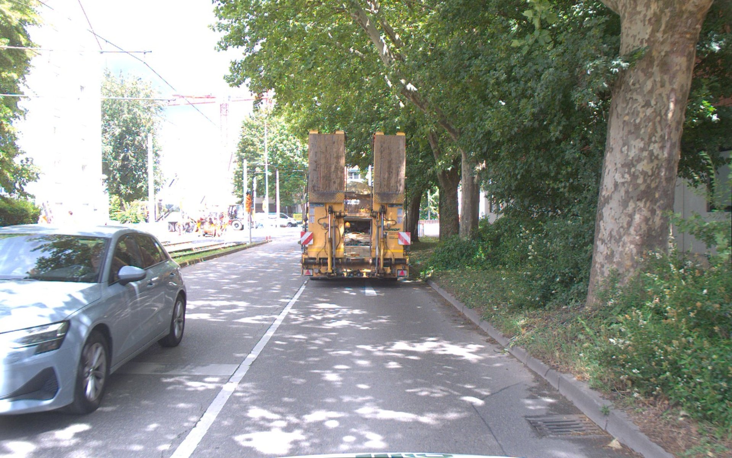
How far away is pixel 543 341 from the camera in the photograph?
21.5 feet

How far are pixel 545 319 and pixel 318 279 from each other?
8.89 m

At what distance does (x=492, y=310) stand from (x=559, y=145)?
2.59m

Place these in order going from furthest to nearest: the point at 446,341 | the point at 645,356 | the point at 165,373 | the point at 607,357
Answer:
the point at 446,341 > the point at 165,373 > the point at 607,357 > the point at 645,356

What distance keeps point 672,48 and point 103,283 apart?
6.13 m

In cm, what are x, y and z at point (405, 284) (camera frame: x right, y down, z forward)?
(80, 133, 1451)

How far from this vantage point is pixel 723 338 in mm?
4530

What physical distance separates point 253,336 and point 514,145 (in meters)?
4.57

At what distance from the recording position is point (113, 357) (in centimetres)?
523

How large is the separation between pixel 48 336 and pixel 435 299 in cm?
863

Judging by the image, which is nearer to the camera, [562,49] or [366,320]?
[562,49]

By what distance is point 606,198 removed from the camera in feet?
23.2

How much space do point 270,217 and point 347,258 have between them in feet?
211

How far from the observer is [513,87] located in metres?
7.83

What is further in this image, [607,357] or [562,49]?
[562,49]

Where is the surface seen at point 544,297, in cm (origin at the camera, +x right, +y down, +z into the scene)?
(234, 94, 834)

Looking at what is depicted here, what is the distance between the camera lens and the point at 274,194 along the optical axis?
7756 centimetres

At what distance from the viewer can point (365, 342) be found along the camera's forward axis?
787 centimetres

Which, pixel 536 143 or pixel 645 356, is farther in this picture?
pixel 536 143

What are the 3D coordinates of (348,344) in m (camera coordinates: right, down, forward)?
(-0.30, 1.43, 7.77)

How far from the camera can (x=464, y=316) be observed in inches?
398

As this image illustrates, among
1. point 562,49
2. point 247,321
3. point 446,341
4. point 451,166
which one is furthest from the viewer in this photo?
point 451,166

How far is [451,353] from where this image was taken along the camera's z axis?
7217 millimetres
